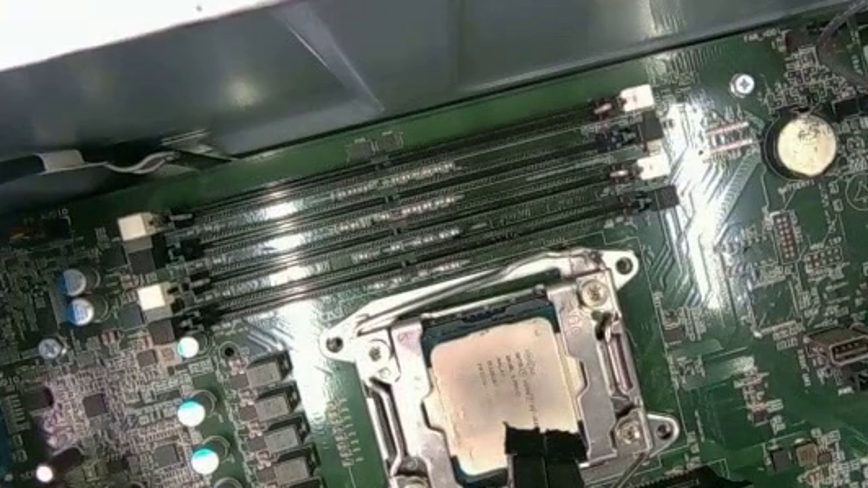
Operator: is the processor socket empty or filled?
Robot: It's filled, with a chip seated in the frame.
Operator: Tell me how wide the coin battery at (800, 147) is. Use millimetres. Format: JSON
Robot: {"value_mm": 24}
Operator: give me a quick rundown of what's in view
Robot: A green computer motherboard sits inside a grey metal case. A processor is held in a metal-framed socket near the bottom centre, with a row of long memory slots above it and a round coin battery at upper right. Dark gripper tips poke in at the bottom edge, in front of the processor.
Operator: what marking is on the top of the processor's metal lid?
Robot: Several lines of small dark printed text
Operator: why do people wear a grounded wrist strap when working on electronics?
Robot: It drains static charge safely so a discharge doesn't damage sensitive parts.
